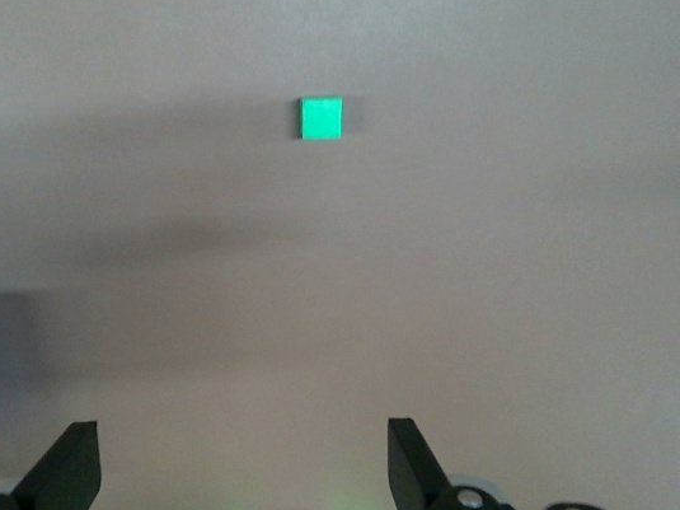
gripper translation to the green cube at 322,113:
right: 5.5 centimeters, up: 14.9 centimeters, forward: 30.0 centimeters
